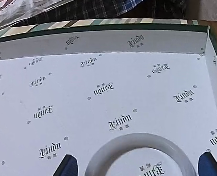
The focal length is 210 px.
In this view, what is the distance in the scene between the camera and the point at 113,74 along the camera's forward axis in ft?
0.671

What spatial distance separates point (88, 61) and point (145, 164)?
0.135 metres

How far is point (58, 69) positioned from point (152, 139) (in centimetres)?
13.5

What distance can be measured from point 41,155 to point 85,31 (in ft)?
0.454

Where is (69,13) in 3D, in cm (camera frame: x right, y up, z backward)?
(-12.9, 23.9, -62.8)

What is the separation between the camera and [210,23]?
29.2cm

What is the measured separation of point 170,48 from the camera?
0.213 metres

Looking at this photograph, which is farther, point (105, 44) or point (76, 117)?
point (105, 44)

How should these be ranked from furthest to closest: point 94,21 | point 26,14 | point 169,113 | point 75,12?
point 75,12 > point 26,14 > point 94,21 > point 169,113

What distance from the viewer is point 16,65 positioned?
251 millimetres

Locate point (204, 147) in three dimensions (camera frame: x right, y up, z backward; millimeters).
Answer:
(67, -42, -131)

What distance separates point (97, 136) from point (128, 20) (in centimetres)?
24.3

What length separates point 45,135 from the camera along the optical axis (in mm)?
163

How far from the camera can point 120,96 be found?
0.596ft

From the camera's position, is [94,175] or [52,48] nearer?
[94,175]

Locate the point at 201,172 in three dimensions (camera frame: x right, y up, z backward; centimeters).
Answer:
(4.9, -4.5, -9.6)

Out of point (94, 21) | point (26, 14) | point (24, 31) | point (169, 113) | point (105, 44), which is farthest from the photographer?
point (26, 14)

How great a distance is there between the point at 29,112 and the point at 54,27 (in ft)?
0.738

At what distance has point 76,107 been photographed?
18.0cm

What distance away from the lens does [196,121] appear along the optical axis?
5.85 inches

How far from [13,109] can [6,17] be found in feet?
1.452

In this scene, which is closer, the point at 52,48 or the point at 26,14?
the point at 52,48

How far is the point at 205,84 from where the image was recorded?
0.176m
